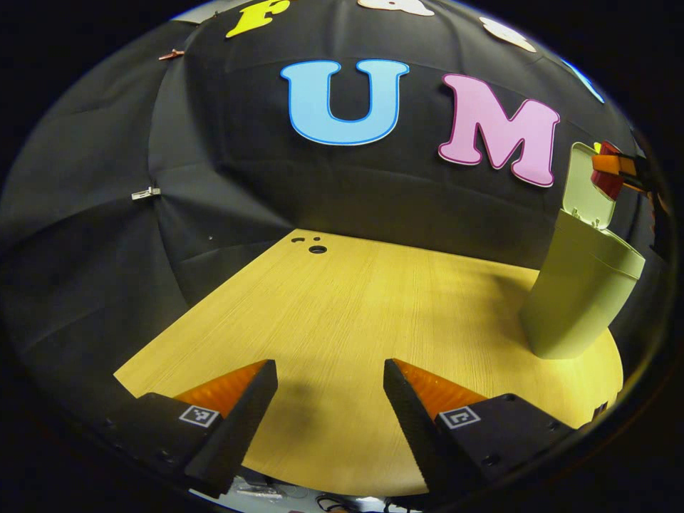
Report the depth value at the wooden desktop at pixel (376, 306).
17.3 inches
The point at (469, 209) or the point at (267, 373), farther from camera?
The point at (469, 209)
Work out how far the point at (295, 164) is from the camera's viewpoint.
23.0 inches
